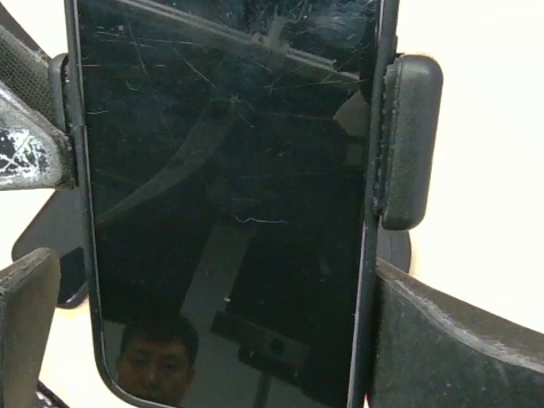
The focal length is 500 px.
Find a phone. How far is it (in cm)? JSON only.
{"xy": [233, 17], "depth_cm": 10.3}
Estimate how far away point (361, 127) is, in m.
0.100
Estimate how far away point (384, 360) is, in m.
0.116
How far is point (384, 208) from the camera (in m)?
0.102
